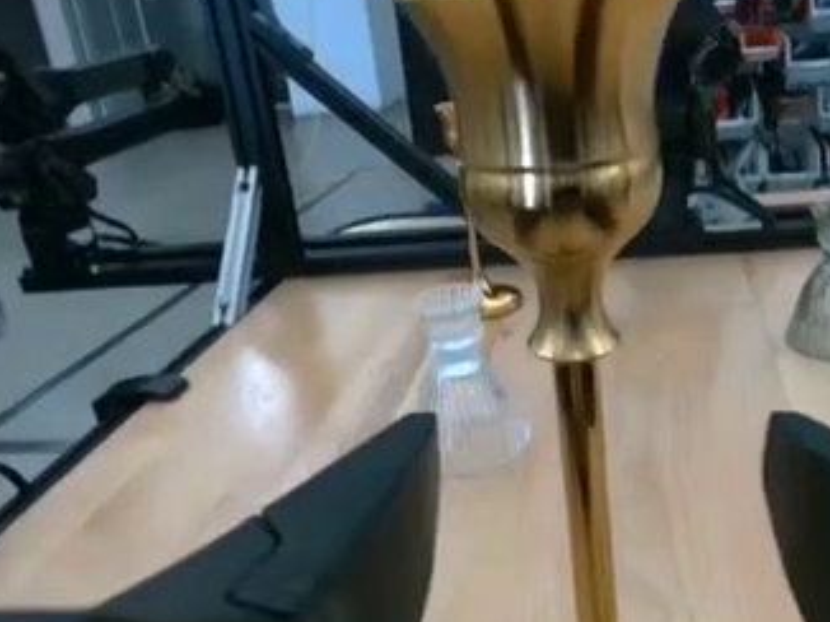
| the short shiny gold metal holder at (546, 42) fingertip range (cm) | 5.2 |
